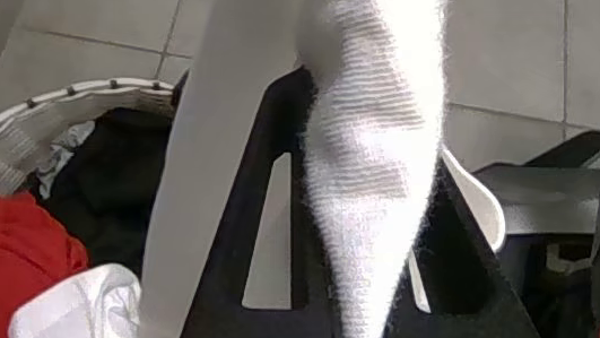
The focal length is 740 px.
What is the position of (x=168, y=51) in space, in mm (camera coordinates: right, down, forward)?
(-190, -171, 1045)

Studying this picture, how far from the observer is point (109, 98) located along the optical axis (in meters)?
0.68

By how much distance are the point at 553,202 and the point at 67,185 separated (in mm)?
491

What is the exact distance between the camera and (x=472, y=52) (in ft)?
3.75

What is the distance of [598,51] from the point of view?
1162mm

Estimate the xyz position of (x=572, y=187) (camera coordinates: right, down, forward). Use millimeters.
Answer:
(285, 17, 786)

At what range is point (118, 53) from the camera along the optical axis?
1.04 meters

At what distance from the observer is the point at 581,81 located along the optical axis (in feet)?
3.73

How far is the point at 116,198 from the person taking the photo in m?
0.65

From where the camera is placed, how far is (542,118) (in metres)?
1.11

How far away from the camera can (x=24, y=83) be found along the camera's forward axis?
3.306 feet

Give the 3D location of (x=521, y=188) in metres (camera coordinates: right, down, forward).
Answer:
(0.234, 0.019, 0.795)

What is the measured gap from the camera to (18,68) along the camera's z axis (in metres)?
1.02
